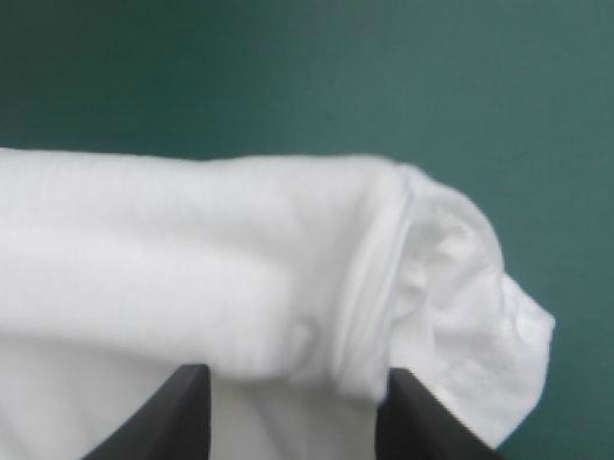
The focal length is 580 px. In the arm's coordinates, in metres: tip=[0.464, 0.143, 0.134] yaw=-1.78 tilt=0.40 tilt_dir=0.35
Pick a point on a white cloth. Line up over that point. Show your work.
White cloth: pixel (74, 275)
Where the gripper would land: (318, 374)
Offset right in the image ≈ -0.069 m
Offset up in the image ≈ 0.024 m
Image right, in the arm's axes = (cos(yaw), sin(yaw)) = (cos(-1.78), sin(-1.78)) = (-0.208, -0.978)
Image up, in the arm's axes = (-sin(yaw), cos(yaw)) = (0.978, -0.208)
Move = offset right · image right + offset up · image up = -0.069 · (-0.208, -0.978) + 0.024 · (0.978, -0.208) = (0.038, 0.062) m
Target = tip + move = (0.464, 0.143) + (0.038, 0.062) = (0.502, 0.205) m
Distance to move = √(0.038² + 0.062²) = 0.073 m
Lined up before the move (within 0.02 m)? 0.073 ≥ 0.02, so no
